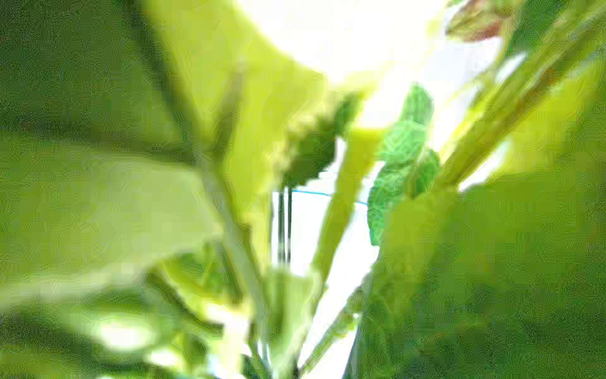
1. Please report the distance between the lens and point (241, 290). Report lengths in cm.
9.1 cm
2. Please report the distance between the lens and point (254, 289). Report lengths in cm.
9.1 cm
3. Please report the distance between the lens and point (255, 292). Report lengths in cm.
9.1 cm
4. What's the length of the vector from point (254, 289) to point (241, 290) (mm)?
5 mm
